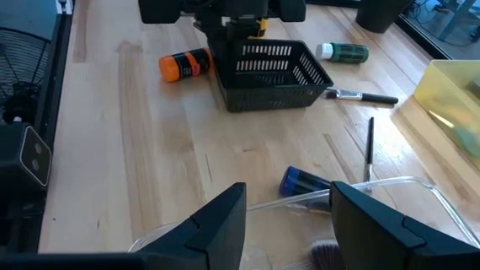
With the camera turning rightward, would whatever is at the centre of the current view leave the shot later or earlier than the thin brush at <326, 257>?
earlier

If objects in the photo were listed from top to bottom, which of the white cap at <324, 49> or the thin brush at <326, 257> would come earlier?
the white cap

